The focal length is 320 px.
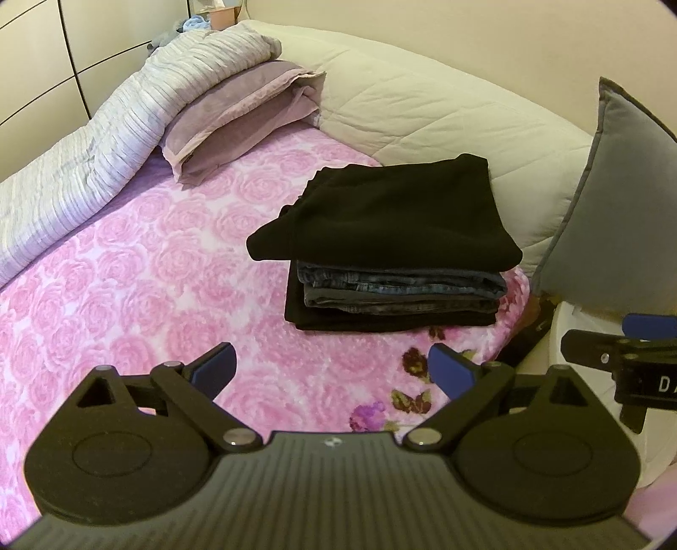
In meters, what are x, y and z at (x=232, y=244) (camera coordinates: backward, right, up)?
(-0.606, -0.202, 0.058)

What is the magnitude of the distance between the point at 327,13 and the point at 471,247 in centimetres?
98.2

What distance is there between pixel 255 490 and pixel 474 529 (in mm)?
38

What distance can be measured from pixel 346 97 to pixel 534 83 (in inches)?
18.70

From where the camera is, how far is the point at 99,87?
3.983 ft

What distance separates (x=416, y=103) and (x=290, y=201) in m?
0.355

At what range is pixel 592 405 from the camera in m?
0.060

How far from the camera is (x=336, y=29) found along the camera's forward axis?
0.841 metres

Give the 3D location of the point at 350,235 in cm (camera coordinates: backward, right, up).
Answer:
(-39.8, 2.0, 4.8)

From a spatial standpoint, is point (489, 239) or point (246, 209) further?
point (246, 209)

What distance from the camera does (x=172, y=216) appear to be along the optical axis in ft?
2.158

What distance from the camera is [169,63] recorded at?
0.662 meters

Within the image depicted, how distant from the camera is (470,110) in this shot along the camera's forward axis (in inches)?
21.11

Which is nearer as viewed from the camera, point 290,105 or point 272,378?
point 272,378

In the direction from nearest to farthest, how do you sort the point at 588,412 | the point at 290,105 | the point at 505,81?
the point at 588,412 < the point at 505,81 < the point at 290,105

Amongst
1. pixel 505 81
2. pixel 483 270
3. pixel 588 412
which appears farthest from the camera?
pixel 505 81

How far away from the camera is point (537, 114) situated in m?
0.481

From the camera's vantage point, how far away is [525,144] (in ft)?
1.583

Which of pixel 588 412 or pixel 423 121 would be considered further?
pixel 423 121

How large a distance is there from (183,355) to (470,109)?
0.697 meters

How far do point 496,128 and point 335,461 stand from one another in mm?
638

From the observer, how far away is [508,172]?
511 mm

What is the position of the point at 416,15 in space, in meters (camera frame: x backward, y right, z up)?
(-0.633, 0.225, 0.708)
